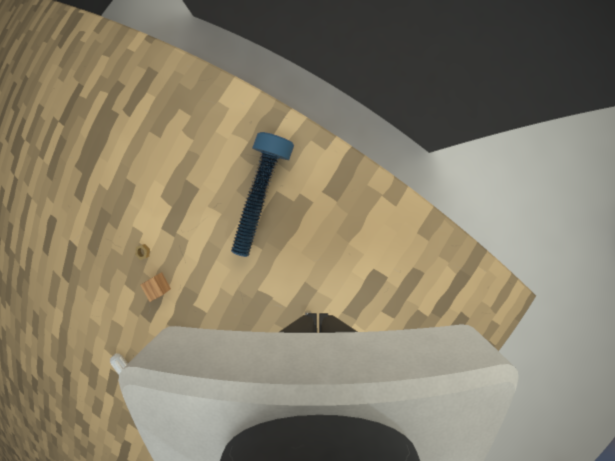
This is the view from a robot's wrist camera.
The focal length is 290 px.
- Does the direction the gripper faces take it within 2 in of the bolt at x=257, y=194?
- no
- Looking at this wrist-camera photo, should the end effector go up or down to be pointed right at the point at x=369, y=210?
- up
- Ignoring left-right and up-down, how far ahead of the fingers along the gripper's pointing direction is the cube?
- around 2.6 in
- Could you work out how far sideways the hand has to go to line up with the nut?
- 6.5 in to the left
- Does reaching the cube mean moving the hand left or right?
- left
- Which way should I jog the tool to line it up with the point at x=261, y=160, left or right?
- left
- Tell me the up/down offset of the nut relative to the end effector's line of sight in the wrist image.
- 0.8 in up
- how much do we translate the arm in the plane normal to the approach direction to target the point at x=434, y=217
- 4.1 in to the right, 2.0 in up
